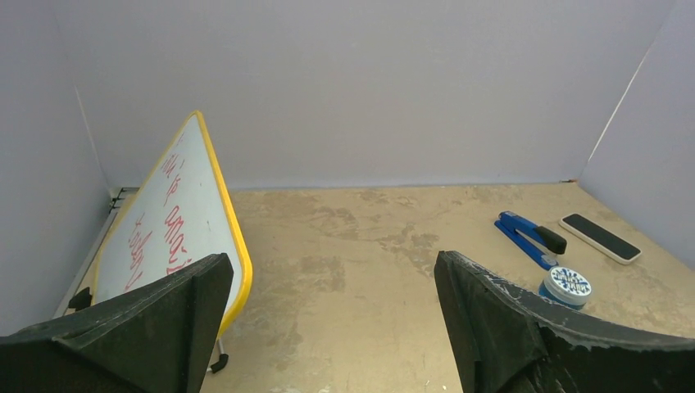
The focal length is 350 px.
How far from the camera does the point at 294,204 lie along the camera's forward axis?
732mm

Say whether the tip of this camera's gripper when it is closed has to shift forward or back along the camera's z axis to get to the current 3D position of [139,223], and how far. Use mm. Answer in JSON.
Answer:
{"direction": "forward", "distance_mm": 300}

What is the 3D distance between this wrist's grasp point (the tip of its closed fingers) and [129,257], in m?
0.388

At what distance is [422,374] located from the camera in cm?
45.5

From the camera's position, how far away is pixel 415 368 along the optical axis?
1.516ft

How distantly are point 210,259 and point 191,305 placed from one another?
0.024 metres

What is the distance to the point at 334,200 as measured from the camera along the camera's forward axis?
76.0cm

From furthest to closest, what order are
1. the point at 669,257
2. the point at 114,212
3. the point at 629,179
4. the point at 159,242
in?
the point at 629,179, the point at 669,257, the point at 114,212, the point at 159,242

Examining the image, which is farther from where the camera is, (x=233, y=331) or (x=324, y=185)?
(x=324, y=185)

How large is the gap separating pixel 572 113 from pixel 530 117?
0.118m

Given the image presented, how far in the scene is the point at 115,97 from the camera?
2.046 feet

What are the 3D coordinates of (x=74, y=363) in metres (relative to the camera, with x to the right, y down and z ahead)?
(-0.052, 0.031, 0.066)

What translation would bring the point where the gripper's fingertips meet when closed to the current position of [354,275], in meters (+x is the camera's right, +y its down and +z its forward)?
(0.011, 0.100, 0.437)

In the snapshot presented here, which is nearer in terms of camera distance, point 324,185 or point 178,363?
point 178,363

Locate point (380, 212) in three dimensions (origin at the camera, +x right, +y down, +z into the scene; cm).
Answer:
(5.9, 2.6, 74.5)

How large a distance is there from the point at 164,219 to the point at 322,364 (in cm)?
26.3

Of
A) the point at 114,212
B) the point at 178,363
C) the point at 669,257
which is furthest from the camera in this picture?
the point at 669,257

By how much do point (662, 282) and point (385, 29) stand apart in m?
0.708

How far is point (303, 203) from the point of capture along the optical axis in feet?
2.426

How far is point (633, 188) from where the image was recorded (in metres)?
0.849

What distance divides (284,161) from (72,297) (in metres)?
0.432

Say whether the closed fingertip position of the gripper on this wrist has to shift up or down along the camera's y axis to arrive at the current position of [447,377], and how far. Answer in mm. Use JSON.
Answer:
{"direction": "down", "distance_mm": 207}

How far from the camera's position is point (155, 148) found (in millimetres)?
693

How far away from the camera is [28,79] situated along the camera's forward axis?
18.49 inches

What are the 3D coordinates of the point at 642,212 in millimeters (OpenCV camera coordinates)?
(688, 30, 826)

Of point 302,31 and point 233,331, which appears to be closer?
point 233,331

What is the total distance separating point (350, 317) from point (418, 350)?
0.106m
